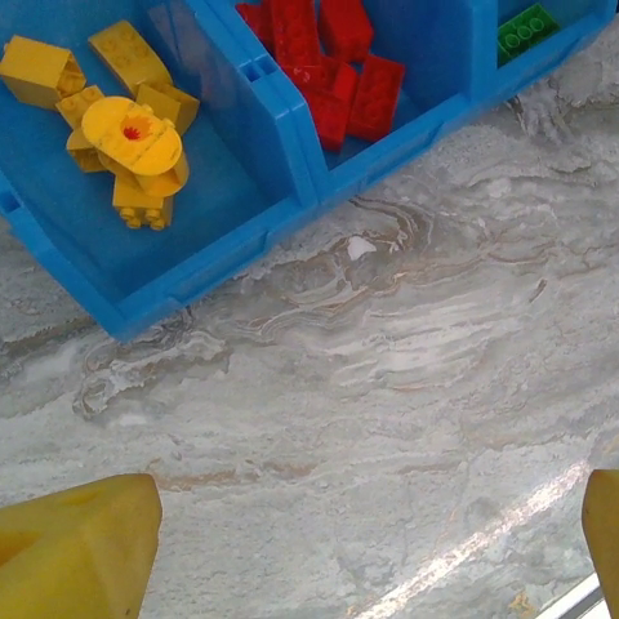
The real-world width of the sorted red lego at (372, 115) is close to 3 cm.
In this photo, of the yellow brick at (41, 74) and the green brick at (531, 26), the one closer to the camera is the yellow brick.
